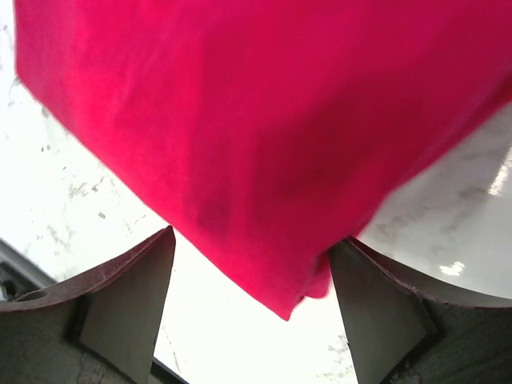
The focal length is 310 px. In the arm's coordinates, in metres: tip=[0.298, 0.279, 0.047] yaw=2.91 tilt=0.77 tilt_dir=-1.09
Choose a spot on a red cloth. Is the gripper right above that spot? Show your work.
Red cloth: pixel (264, 122)
Going straight down, the gripper lands at: (258, 230)
Gap right in the image ≈ 0.004 m
Gap up in the image ≈ 0.052 m
Image right, in the arm's axes = (cos(yaw), sin(yaw)) = (cos(2.91), sin(2.91)) = (-0.973, 0.230)
Image up, in the arm's axes = (-sin(yaw), cos(yaw)) = (-0.230, -0.973)
Move = gap right × image right + gap up × image up = 0.004 × (-0.973, 0.230) + 0.052 × (-0.230, -0.973) = (-0.016, -0.050) m
Target = tip + move = (0.298, 0.279) + (-0.016, -0.050) = (0.282, 0.229) m
Distance to move = √((-0.016)² + (-0.050)²) = 0.052 m
Lined up (within 0.02 m)? 0.052 ≥ 0.02, so no
